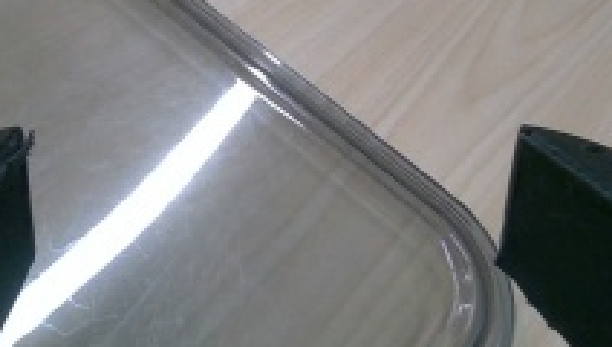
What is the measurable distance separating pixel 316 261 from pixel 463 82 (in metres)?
0.08

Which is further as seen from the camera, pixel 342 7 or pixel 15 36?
pixel 342 7

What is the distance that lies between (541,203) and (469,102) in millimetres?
114

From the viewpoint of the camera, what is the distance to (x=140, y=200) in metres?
0.15

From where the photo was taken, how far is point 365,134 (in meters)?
0.18

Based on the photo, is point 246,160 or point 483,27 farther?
point 483,27

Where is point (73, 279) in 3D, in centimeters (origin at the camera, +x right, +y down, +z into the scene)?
(-5.2, 2.3, 13.5)

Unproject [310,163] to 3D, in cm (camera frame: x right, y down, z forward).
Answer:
(0.0, -0.3, 17.1)

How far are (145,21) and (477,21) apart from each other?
11.5 centimetres

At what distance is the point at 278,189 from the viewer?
16.4 cm

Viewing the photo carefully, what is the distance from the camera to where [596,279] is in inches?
3.29

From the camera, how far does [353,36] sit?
0.20 meters

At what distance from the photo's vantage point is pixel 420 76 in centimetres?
20.1

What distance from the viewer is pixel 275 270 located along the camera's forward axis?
0.15m

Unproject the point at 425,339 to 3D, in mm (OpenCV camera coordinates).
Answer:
(27, 38, 154)

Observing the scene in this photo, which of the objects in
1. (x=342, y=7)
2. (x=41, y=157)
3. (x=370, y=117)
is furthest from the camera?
(x=342, y=7)

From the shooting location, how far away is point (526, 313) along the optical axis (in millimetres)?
168

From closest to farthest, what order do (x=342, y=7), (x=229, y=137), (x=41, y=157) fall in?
(x=41, y=157), (x=229, y=137), (x=342, y=7)

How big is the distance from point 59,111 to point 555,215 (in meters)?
0.12

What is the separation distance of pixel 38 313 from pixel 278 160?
0.07m

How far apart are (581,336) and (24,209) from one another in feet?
0.25

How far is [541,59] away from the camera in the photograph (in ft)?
0.73

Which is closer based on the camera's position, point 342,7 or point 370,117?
point 370,117
